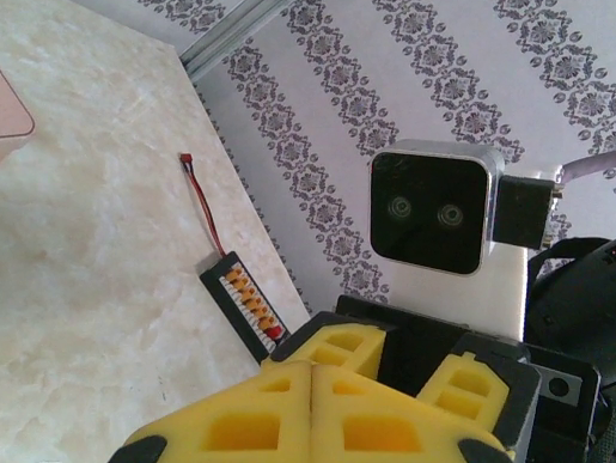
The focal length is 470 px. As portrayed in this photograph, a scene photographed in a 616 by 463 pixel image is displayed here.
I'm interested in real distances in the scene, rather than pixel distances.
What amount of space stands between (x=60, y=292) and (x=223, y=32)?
22.74 inches

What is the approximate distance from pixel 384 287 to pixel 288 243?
0.17m

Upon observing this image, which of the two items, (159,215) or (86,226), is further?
(159,215)

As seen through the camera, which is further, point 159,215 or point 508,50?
point 508,50

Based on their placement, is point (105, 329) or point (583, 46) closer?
point (105, 329)

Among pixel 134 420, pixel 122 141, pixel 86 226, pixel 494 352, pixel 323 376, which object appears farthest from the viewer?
pixel 122 141

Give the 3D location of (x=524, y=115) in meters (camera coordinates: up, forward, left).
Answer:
(0.161, 0.644, -0.300)

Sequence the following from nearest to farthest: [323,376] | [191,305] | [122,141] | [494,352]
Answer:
[323,376] → [494,352] → [191,305] → [122,141]

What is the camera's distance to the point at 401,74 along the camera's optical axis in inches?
27.86

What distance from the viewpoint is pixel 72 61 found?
0.53m

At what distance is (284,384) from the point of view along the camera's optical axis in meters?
0.08

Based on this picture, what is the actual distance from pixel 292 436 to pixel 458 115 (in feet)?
2.23

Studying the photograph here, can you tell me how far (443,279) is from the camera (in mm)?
168

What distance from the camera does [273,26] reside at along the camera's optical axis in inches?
30.97

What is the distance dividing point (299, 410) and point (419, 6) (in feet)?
2.42

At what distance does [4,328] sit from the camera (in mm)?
321

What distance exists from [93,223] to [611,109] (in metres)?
0.64

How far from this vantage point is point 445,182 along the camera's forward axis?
0.15 metres

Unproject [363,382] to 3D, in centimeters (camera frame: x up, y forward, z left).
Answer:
(-2.6, 8.3, -1.0)

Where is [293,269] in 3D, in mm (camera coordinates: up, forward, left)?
(-63, 791, 24)

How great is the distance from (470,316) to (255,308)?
410 mm

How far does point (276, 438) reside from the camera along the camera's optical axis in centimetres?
7.3

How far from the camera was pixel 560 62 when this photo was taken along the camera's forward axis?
0.62 metres
